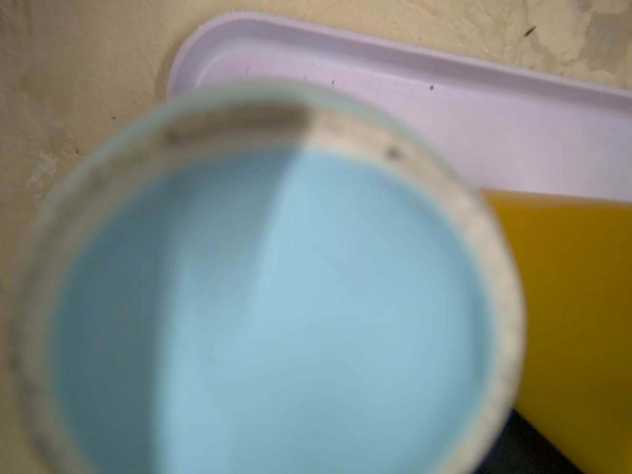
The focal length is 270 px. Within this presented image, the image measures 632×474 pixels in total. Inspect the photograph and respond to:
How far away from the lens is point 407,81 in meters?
0.128

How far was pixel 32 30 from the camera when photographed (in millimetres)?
91

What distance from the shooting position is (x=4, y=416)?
0.120 metres

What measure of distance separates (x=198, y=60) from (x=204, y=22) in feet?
0.051

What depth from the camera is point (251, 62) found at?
11.1 cm

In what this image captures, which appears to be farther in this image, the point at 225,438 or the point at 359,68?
the point at 359,68

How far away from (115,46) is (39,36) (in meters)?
0.030

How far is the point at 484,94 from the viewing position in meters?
0.137

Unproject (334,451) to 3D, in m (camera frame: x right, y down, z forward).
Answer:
(0.004, 0.054, 0.074)

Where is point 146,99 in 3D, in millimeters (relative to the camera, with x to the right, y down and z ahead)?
(-74, -56, 106)

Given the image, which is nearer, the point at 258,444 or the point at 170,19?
the point at 258,444

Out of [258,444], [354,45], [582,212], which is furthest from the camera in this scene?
[354,45]

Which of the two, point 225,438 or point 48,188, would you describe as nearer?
point 225,438

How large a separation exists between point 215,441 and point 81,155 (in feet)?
0.394

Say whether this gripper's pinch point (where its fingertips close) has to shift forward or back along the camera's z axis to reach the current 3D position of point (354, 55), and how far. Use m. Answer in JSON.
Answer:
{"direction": "forward", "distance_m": 0.024}

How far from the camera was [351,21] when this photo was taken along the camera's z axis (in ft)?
0.391

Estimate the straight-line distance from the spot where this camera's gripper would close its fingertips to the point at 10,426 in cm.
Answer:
15.7

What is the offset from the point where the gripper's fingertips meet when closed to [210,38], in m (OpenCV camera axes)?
(-0.031, -0.125, 0.008)

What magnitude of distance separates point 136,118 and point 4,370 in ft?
0.452

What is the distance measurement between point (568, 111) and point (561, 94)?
1.1 cm

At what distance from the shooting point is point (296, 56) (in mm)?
114

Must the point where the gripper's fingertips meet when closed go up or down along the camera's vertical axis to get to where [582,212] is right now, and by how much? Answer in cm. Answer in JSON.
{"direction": "up", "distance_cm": 5.5}

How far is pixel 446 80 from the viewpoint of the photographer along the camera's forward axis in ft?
0.430

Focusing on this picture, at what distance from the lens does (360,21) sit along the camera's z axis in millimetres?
120

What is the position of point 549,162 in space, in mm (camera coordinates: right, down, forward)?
(117, -36, 152)

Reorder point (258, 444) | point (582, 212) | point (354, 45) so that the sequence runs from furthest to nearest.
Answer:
1. point (354, 45)
2. point (582, 212)
3. point (258, 444)

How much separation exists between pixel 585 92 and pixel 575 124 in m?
0.014
